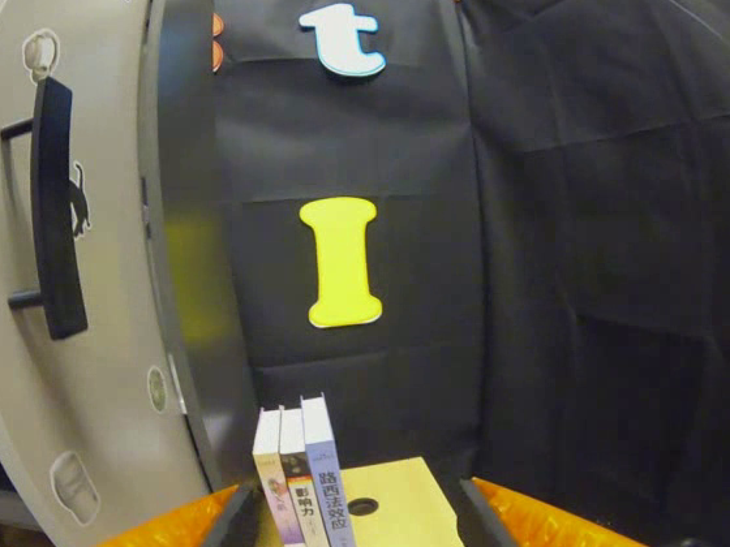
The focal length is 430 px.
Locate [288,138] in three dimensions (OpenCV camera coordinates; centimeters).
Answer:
(-16.3, -33.7, 85.8)

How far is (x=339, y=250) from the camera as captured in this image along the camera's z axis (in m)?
0.896

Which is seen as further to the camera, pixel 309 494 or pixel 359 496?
pixel 359 496

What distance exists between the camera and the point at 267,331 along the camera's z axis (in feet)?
2.752

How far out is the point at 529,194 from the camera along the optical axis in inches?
32.42

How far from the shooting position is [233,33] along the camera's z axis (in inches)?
32.19

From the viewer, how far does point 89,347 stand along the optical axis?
0.223 meters

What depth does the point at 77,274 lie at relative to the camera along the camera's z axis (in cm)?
18.0

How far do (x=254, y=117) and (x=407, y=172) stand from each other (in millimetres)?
373

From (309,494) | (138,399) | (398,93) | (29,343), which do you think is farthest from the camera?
(398,93)

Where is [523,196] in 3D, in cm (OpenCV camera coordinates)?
(34.3, -19.4, 84.3)

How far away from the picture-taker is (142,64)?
339mm

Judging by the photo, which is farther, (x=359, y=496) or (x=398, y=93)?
(x=398, y=93)

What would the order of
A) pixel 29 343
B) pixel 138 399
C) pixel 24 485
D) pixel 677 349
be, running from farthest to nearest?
pixel 677 349 > pixel 138 399 > pixel 29 343 > pixel 24 485

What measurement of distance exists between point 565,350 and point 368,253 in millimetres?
482

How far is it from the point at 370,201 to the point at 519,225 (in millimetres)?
335

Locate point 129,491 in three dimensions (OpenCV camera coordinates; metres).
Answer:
(-0.166, 0.172, 0.220)

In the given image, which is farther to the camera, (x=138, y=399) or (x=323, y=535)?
(x=323, y=535)

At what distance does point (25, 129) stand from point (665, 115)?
2.456 ft

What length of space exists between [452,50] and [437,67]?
0.323 feet

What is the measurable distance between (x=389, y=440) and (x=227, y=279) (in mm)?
610

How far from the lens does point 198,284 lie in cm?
46.5

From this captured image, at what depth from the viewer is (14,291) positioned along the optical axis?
153 millimetres
